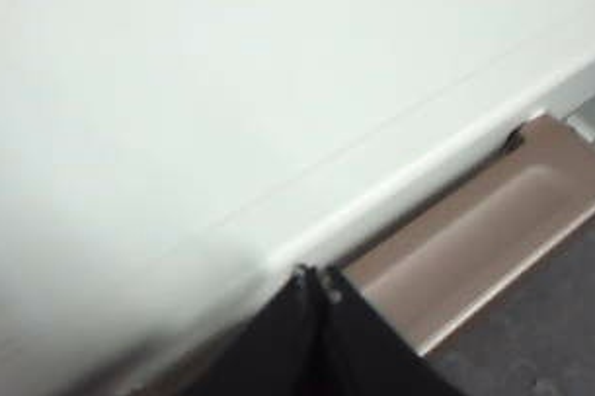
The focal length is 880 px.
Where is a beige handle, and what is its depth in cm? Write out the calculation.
Position in the image: (517, 225)
Endpoints: (459, 187), (526, 270)
Size in pixels = sqrt((526 - 459)**2 + (270 - 187)**2) = 107 px
True size ~ 2.3 cm
Distance = focal length * true size / size in pixels = 880 * 2.3 / 107 = 18.9 cm
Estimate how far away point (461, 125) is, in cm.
19.3
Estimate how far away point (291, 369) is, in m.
0.098
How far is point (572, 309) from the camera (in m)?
0.418
